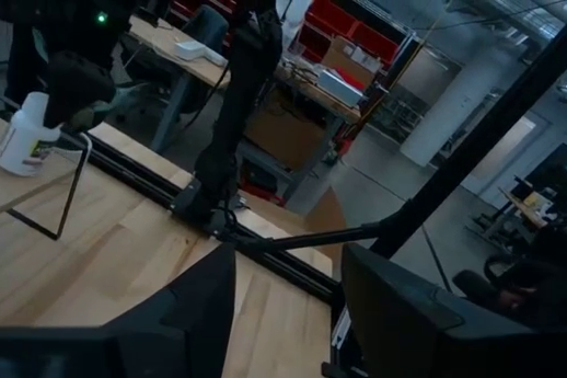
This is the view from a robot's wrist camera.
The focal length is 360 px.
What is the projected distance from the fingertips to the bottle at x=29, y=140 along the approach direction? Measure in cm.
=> Still 31.1 cm.
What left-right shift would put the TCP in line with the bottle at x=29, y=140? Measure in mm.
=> I'd say 281 mm left.
